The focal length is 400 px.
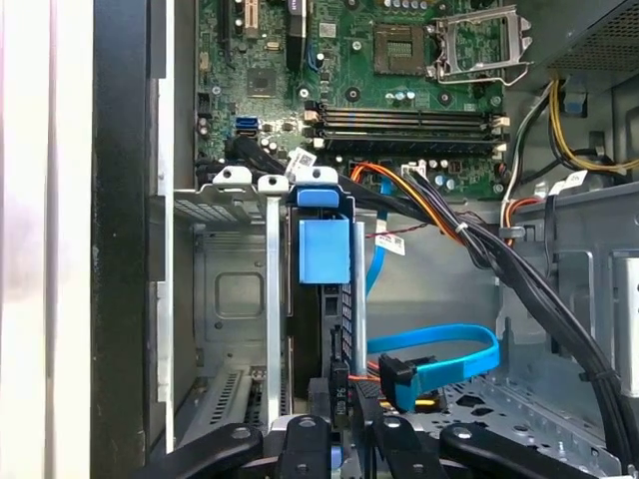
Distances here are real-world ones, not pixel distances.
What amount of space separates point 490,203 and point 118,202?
284 millimetres

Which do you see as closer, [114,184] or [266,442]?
[266,442]

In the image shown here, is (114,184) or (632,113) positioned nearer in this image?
(114,184)

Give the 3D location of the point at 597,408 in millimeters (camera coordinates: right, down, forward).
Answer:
(162, 95, 227)

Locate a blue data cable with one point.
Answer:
[439,365]

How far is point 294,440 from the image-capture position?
104 millimetres

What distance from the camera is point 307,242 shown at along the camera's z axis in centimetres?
16.2

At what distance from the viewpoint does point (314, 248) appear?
0.162m

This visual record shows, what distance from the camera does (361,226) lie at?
17.6 cm

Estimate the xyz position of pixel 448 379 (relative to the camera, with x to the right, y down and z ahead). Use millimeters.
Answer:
(43, 44, 129)

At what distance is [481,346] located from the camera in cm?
33.1

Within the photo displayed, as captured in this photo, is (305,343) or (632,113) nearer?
(305,343)

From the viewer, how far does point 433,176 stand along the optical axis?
1.026 feet

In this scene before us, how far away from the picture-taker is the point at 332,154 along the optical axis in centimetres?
30.2

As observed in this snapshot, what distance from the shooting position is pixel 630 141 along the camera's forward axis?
0.327m

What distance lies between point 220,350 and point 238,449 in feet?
0.711

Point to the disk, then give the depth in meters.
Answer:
(326,250), 0.163 meters

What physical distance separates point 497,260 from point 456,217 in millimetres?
38

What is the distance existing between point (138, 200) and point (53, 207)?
216 millimetres
